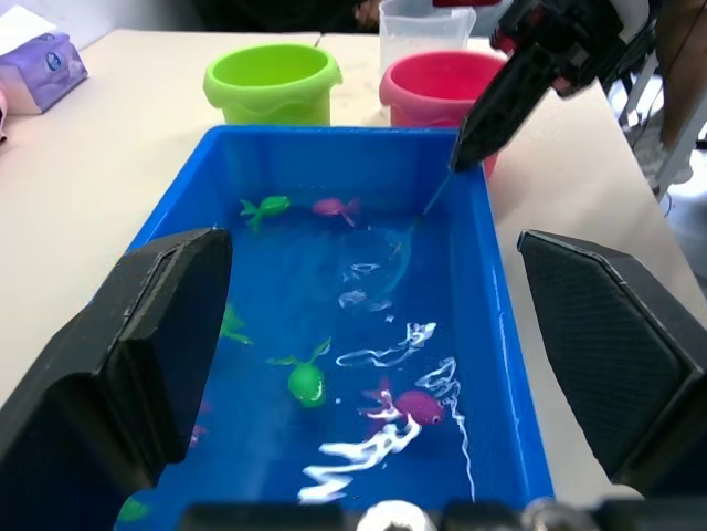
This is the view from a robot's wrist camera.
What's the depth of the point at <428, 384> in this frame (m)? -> about 0.223 m
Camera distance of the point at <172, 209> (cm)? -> about 24.7 cm
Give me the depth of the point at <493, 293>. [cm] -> about 18.9 cm
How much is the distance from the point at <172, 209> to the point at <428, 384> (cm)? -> about 17.0 cm
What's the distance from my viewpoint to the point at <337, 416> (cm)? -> about 21.5 cm
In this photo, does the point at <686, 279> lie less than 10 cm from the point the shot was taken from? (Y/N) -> N
